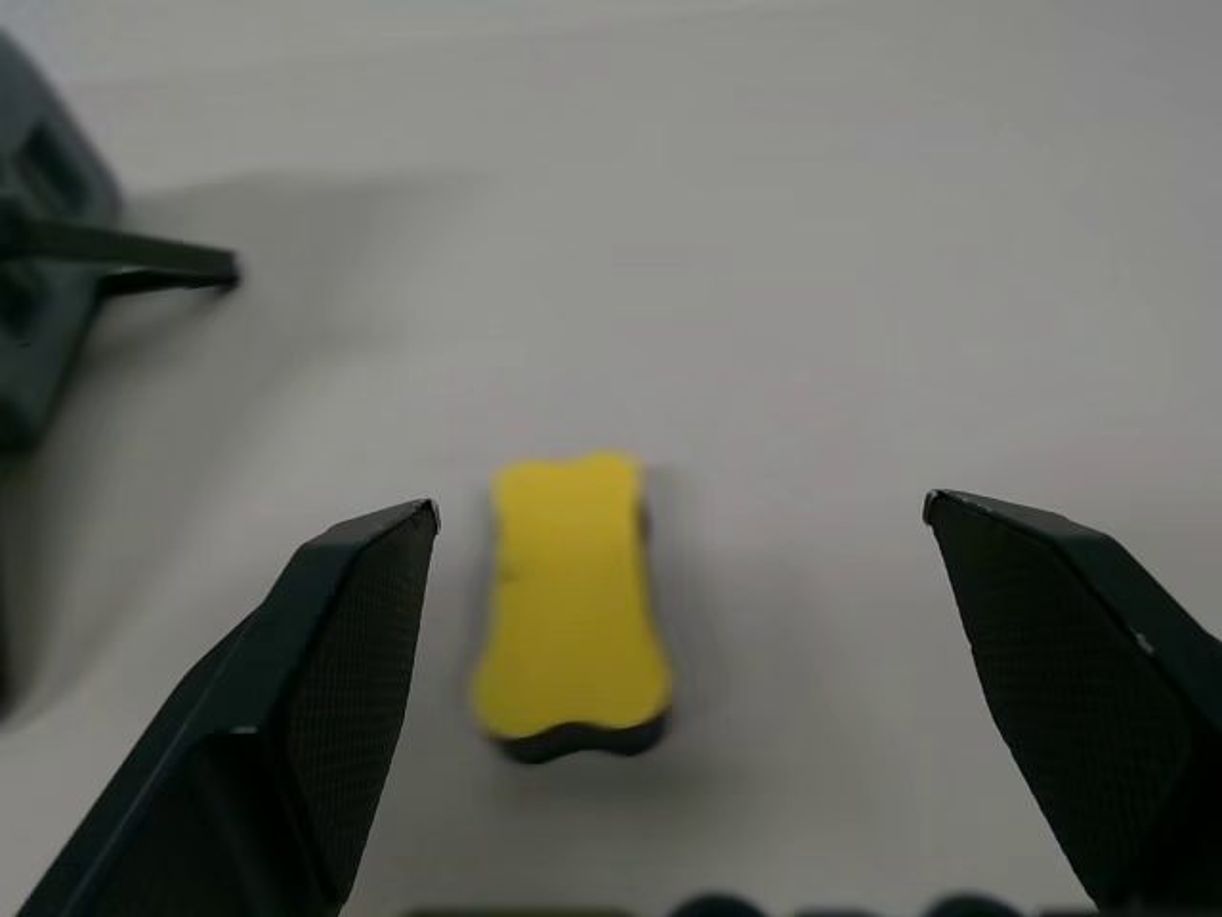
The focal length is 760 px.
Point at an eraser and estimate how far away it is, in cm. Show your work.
Location: (569, 602)
Opposite edges: (551, 463), (577, 750)
Span in the image = √((577 - 551)² + (750 - 463)²) = 288 px
Physical span ≈ 5.9 cm
Distance from the camera = focal length × physical span / span in the image = 760 × 5.9 / 288 = 15.6 cm
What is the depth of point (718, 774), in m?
0.136
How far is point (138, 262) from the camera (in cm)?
19.2
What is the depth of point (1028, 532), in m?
0.079
